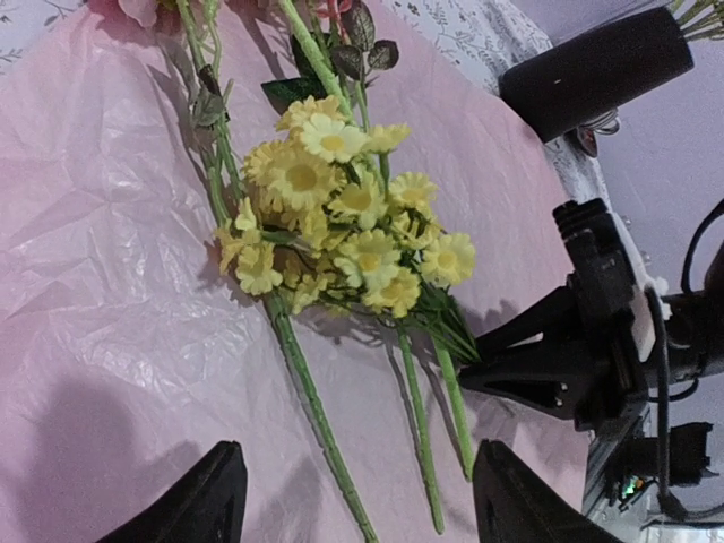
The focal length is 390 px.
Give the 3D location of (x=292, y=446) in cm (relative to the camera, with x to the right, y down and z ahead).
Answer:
(-2.9, 7.9, 15.6)

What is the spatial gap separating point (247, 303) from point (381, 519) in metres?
0.13

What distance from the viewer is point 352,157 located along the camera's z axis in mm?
123

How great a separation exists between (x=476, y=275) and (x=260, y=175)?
0.609ft

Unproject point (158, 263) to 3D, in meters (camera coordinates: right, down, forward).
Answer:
(-0.080, -0.001, 0.140)

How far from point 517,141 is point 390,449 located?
302 millimetres

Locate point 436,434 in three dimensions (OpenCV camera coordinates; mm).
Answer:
(46, 100, 211)

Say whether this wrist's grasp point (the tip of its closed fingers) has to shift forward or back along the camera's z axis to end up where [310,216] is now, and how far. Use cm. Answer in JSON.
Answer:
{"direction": "forward", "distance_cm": 3.2}

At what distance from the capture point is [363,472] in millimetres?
175

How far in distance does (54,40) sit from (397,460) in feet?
0.91

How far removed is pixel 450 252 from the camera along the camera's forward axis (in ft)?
0.50

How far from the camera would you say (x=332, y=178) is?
0.12m

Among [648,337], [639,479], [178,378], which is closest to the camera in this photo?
[178,378]

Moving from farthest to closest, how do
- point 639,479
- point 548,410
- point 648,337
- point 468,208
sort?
point 639,479
point 468,208
point 548,410
point 648,337

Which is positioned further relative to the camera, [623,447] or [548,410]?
[623,447]

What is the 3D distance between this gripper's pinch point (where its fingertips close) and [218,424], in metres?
0.07

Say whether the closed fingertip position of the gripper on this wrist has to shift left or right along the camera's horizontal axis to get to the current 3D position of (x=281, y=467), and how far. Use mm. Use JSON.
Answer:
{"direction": "left", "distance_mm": 34}

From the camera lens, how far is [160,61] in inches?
6.03

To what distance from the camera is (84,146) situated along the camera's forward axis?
0.13 metres

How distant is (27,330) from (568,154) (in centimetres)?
60.2

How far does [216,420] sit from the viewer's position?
0.456ft

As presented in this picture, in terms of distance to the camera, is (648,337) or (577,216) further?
(648,337)

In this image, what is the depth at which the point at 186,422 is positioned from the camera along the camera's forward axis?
0.432ft

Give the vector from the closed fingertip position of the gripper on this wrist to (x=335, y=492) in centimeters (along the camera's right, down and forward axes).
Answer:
(-1.1, 5.6, 6.9)

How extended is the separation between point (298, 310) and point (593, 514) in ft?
1.52

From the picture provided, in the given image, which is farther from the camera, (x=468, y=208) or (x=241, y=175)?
(x=468, y=208)

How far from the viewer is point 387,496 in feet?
0.59
